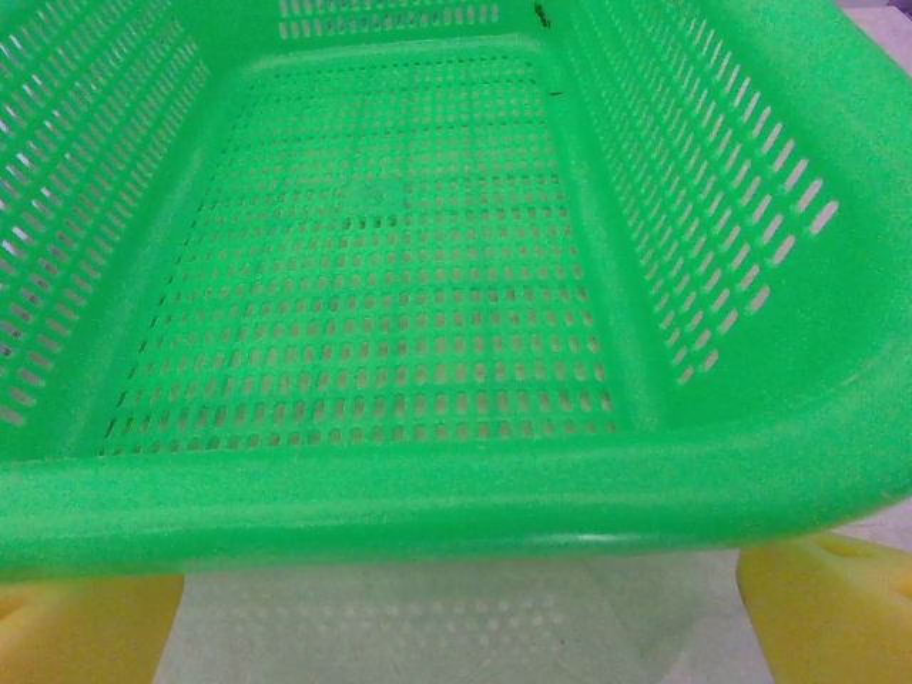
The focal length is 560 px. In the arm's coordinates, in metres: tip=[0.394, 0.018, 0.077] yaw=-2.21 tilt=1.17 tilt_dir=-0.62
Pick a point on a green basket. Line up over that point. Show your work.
Green basket: pixel (375, 278)
Where the gripper would land: (458, 555)
Offset right in the picture: about -0.035 m
Offset up in the picture: about 0.132 m
Picture right, in the arm's axes = (cos(yaw), sin(yaw)) = (cos(-2.21), sin(-2.21)) = (-0.597, -0.803)
Picture up, in the arm's axes = (-sin(yaw), cos(yaw)) = (0.803, -0.597)
Move = offset right * picture right + offset up * picture up = -0.035 * (-0.597, -0.803) + 0.132 * (0.803, -0.597) = (0.127, -0.051) m
Target = tip + move = (0.394, 0.018) + (0.127, -0.051) = (0.521, -0.033) m
Length of the move = sqrt(0.127^2 + (-0.051)^2) = 0.137 m
Already lined up (within 0.02 m)? 0.137 >= 0.02, so no
